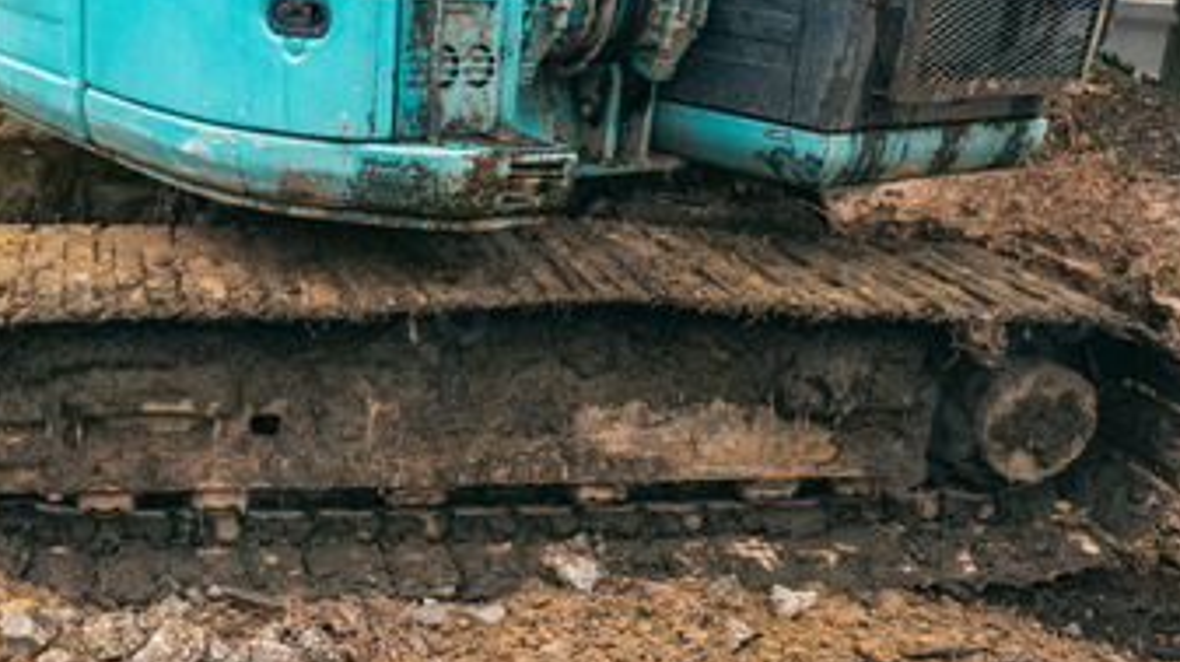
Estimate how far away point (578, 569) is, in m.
4.254
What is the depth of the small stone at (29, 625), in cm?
368.0
